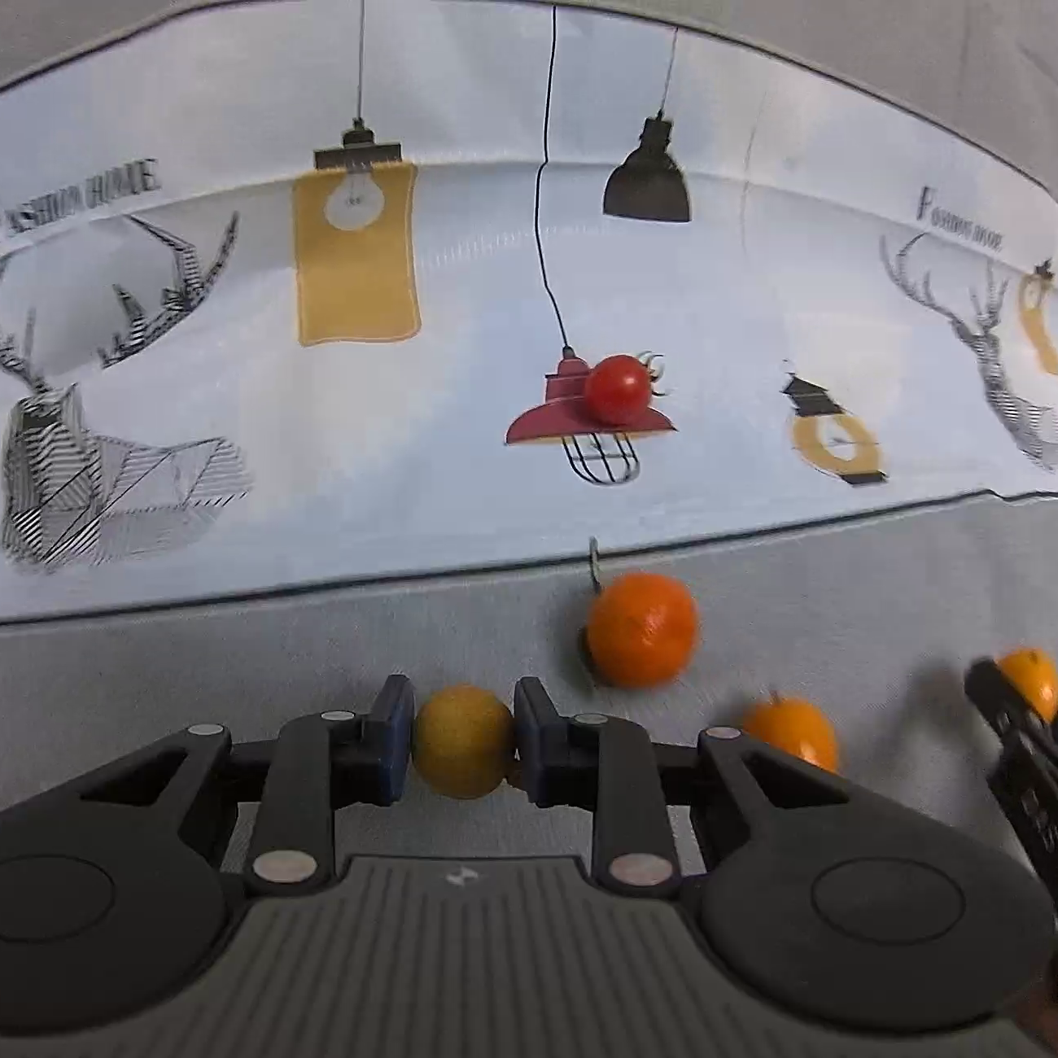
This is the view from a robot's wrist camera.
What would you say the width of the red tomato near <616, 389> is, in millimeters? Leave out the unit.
31
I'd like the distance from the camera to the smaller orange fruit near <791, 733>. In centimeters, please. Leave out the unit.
17.0
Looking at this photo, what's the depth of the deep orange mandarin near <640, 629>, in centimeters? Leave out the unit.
18.5
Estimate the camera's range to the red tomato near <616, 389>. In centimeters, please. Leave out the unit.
25.6
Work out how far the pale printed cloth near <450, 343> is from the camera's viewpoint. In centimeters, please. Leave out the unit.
28.2
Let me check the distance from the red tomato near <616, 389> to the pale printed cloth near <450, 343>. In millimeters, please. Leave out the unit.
84
